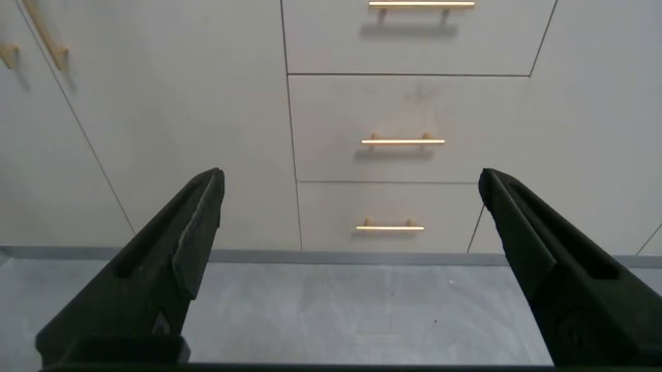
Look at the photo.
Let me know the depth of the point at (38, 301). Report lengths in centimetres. About 79.9 cm from the camera.
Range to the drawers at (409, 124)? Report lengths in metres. Around 0.626 m.
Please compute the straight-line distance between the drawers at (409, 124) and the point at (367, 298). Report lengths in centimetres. Roughly 42.2 cm in a straight line.
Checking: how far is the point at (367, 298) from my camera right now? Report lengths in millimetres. 799 mm or so.
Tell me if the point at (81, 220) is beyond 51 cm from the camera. yes
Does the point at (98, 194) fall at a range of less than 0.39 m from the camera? no
